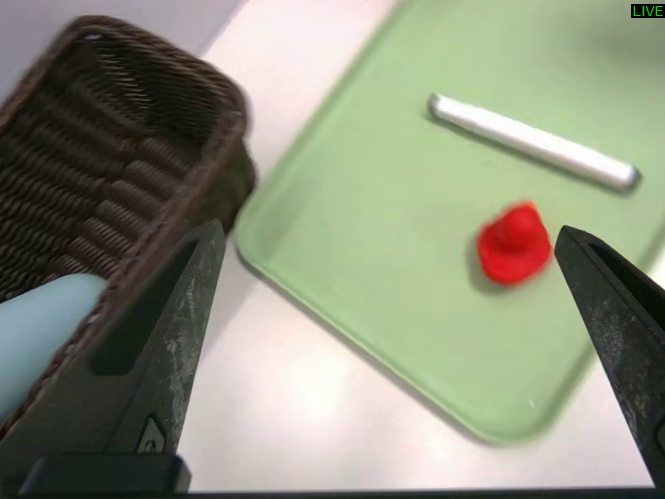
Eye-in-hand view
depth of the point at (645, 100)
About 0.289 m.
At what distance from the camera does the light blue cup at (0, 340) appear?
About 0.279 m.
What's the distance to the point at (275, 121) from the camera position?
About 0.399 m.
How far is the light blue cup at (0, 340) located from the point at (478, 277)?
About 0.301 m.
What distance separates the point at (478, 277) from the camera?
About 0.295 m.
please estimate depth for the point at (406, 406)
About 0.289 m.
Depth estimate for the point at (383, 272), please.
About 0.320 m.
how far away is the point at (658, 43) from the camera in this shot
About 0.297 m.
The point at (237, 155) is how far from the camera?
About 0.308 m.
